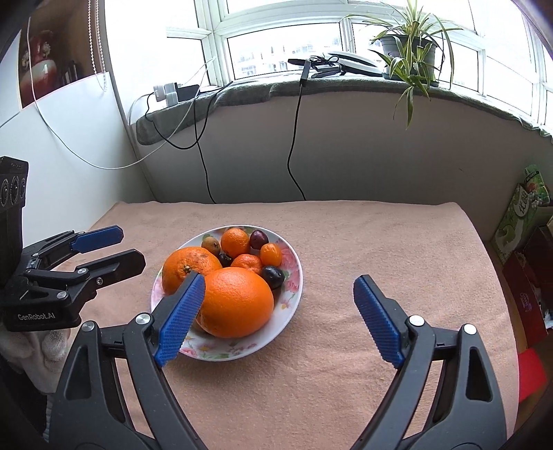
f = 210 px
Less than 10 cm between the lens and the pink-covered table near (x=380, y=242)? Return a boolean.
false
How far do you reckon the flowered white plate near (x=221, y=354) is from the point at (x=405, y=96)? In centimetres, please.
49.6 cm
The point at (x=409, y=268) — depth? In centimetres, please.
21.9 cm
